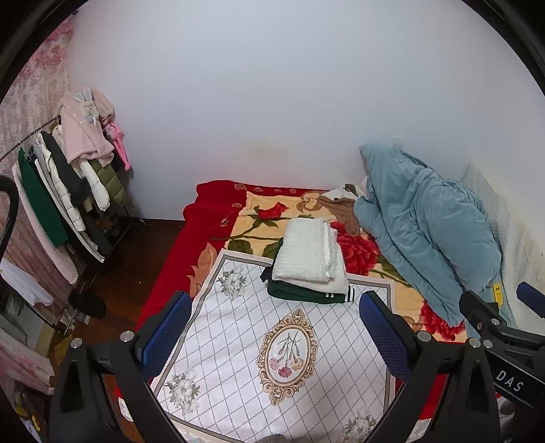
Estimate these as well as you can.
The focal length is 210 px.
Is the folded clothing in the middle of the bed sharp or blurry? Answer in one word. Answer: Sharp
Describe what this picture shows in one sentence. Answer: A gripper's black jaws reach over a bed with folded clothing on patterned bedding, with a crumpled quilt to the right and clothes hanging on a rack to the left.
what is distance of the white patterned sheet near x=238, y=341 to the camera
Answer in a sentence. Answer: The estimated depth of the white patterned sheet near x=238, y=341 from the camera is 658 millimetres.
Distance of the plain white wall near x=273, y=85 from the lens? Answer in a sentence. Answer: The plain white wall near x=273, y=85 sits 939 millimetres from the camera.
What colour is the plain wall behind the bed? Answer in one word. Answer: White
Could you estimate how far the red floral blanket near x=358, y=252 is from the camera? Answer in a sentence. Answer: Looking through the camera, the red floral blanket near x=358, y=252 is about 944 millimetres away.
